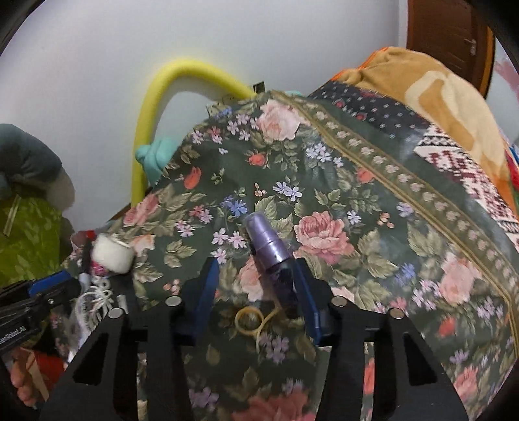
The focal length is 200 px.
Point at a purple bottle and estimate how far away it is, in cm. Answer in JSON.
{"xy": [271, 253], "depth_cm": 14.6}
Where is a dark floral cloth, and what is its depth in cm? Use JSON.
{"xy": [392, 233], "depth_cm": 16.1}
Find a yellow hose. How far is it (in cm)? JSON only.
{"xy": [184, 66], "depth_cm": 53.3}
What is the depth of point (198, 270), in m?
0.152
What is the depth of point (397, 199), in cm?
17.3
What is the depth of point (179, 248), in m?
0.164
